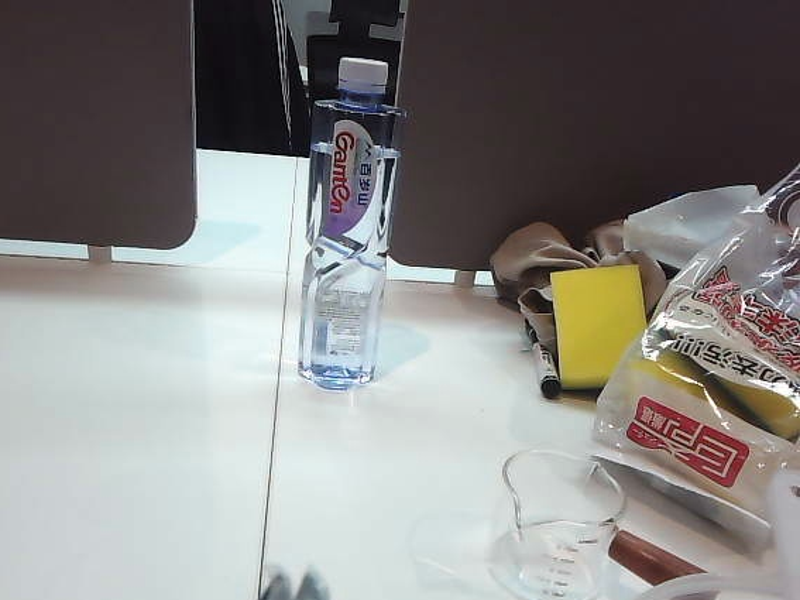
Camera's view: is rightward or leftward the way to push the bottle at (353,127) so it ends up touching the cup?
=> rightward
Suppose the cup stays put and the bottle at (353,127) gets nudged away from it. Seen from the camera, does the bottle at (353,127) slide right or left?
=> left
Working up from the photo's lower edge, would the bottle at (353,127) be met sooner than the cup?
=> no
